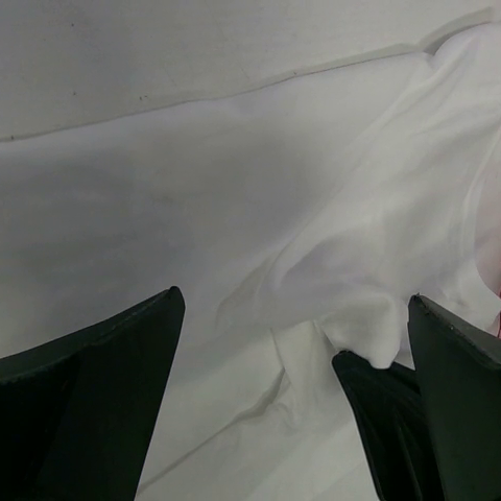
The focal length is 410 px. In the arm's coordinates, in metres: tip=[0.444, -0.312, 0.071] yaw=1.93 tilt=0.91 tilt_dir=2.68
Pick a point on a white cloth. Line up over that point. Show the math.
White cloth: pixel (294, 200)
Where the gripper would land: (221, 266)
Error right in the picture ≈ 0.041 m
Error up in the picture ≈ 0.025 m
Picture right, in the arm's axes = (cos(yaw), sin(yaw)) = (cos(1.93), sin(1.93)) = (-0.352, 0.936)
Picture up, in the arm's axes = (-sin(yaw), cos(yaw)) = (-0.936, -0.352)
Move = error right * picture right + error up * picture up = 0.041 * (-0.352, 0.936) + 0.025 * (-0.936, -0.352) = (-0.038, 0.030) m
New position = tip + move = (0.444, -0.312) + (-0.038, 0.030) = (0.406, -0.282) m
Distance to move = sqrt((-0.038)^2 + 0.030^2) = 0.048 m
Lined up before moving (within 0.02 m)? 0.048 >= 0.02, so no
